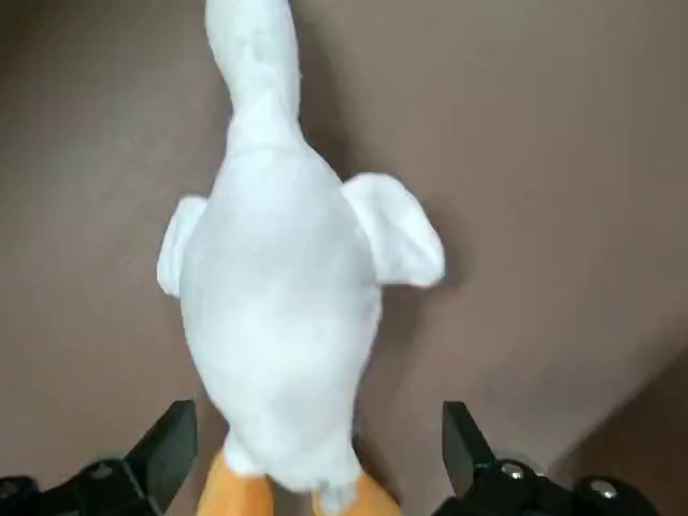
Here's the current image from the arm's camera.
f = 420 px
Query: Which sits closer to the camera, the spot at pixel (289,200) or the spot at pixel (525,228), in this frame?
1. the spot at pixel (525,228) 2. the spot at pixel (289,200)
Result: 2
Query: depth check: the spot at pixel (313,183) vs the spot at pixel (191,194), which is farther
1. the spot at pixel (191,194) 2. the spot at pixel (313,183)
Result: 1
Query: Can you tell how far the spot at pixel (547,310) is from the camera?
1. 26 cm 2. 56 cm
Result: 1
